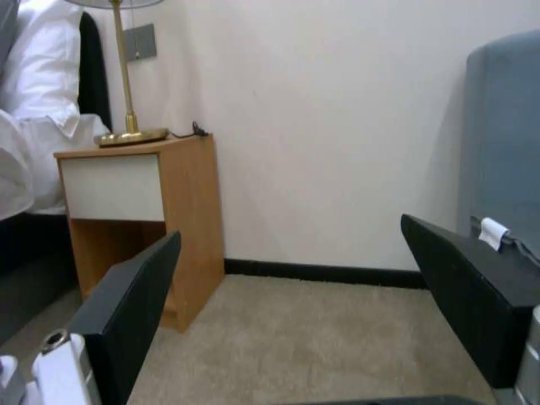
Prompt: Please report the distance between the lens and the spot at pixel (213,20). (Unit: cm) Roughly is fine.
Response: 98

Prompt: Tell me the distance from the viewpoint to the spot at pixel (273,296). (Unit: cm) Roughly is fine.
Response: 98

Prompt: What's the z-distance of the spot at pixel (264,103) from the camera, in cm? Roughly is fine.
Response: 98

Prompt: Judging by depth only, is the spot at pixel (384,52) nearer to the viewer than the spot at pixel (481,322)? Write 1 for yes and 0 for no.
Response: 0

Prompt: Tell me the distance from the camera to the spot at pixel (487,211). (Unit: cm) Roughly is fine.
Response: 57

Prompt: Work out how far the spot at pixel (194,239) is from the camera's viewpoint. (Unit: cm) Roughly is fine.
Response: 92

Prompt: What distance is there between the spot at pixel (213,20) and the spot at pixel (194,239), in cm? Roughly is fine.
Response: 58

